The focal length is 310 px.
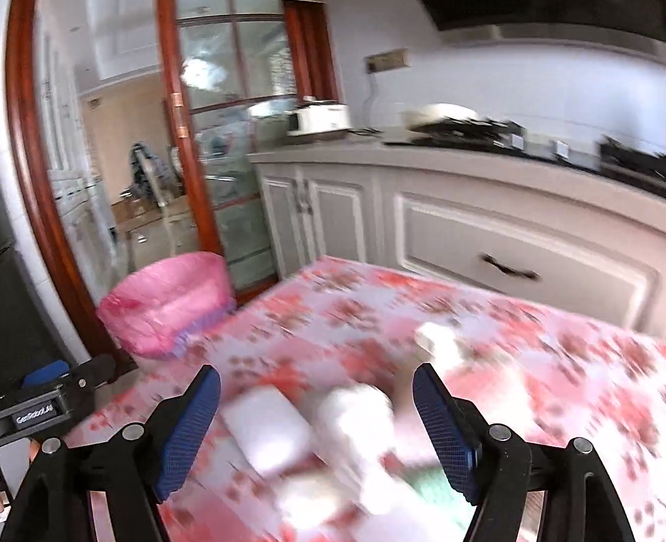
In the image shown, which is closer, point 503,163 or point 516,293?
point 503,163

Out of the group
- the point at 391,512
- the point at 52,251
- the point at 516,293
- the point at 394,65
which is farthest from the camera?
the point at 394,65

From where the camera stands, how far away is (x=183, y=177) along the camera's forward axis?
49.99 inches

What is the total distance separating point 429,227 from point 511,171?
0.263 metres

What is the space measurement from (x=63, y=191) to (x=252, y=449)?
1924 millimetres

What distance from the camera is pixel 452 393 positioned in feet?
0.734

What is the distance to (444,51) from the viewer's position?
0.936 m

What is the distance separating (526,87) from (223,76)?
1.314 m

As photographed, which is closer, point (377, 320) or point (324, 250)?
point (377, 320)

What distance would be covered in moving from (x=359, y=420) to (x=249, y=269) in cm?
154.1

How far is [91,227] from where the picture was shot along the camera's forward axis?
1.957 m

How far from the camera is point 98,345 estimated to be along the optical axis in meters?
1.143

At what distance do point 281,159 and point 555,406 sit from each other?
108.5 cm

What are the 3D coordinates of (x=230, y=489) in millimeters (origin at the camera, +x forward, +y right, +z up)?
(227, -94, -203)

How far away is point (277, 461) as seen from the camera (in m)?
0.235

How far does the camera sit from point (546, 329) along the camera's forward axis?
0.364 metres

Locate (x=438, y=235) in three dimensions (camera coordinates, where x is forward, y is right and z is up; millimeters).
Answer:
(676, 240, 82)

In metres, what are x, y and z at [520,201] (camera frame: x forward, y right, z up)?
(0.476, 0.337, 0.129)

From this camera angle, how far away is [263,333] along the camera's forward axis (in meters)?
0.445

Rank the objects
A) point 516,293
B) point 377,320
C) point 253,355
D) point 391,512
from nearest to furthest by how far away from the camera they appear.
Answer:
point 391,512 → point 253,355 → point 377,320 → point 516,293

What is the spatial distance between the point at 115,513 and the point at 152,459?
0.074 feet

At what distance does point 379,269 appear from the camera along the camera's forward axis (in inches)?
22.82

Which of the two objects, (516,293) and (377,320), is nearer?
(377,320)
